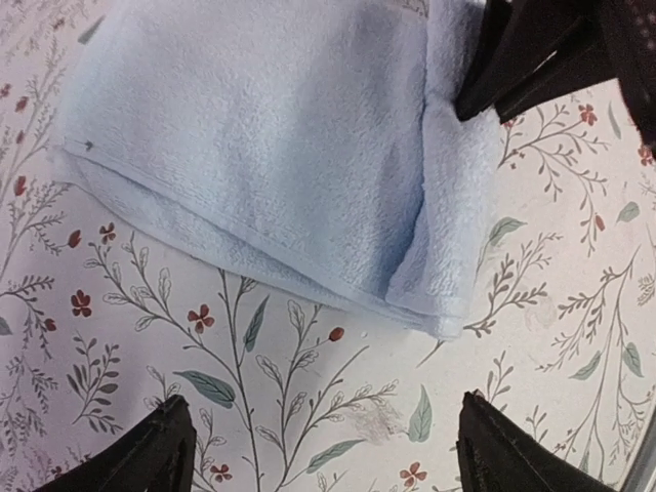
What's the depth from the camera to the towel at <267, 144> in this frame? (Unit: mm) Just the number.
170
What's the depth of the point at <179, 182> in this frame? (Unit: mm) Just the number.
169
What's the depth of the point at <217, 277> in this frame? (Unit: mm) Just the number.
171
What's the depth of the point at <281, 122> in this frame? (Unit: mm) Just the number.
173
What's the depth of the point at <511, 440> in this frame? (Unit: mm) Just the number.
65
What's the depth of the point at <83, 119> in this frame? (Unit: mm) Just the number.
185
